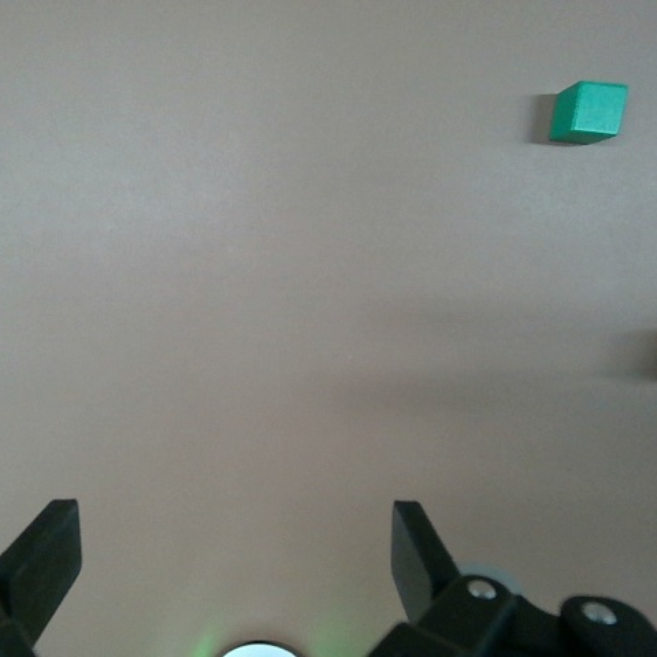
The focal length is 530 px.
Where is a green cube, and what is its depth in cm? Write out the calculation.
Position in the image: (589, 108)
Endpoints: (585, 143), (592, 82)
Size in the image = √((592 − 585)² + (143 − 82)²) = 61 px
Physical size ≈ 6.1 cm
Distance from the camera = focal length × physical size / size in the image = 530 × 6.1 / 61 = 53.0 cm
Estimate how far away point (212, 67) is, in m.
0.597
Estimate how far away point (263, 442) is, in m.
0.670
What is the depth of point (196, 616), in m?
0.717
